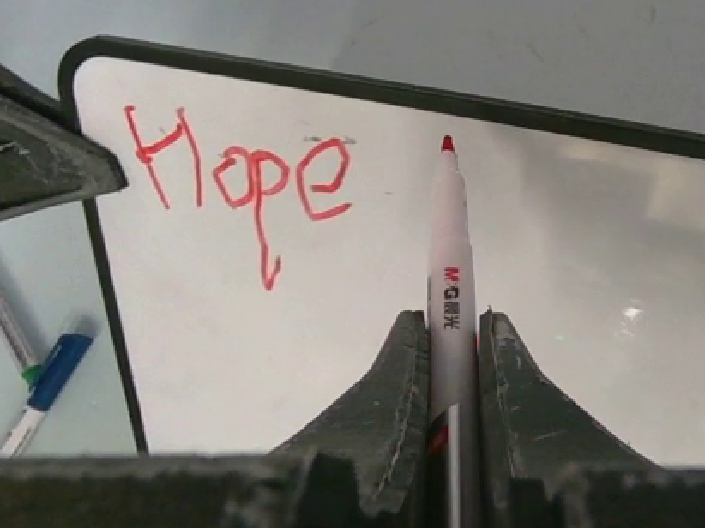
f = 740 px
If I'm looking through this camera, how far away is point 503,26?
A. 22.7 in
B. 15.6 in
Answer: B.
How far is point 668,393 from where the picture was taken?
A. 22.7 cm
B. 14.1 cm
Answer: A.
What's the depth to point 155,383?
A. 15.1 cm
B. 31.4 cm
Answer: B.
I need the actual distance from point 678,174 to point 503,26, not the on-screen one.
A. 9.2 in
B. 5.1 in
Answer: A.
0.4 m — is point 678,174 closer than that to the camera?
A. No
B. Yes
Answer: B.
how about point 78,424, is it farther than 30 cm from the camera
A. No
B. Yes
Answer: B.
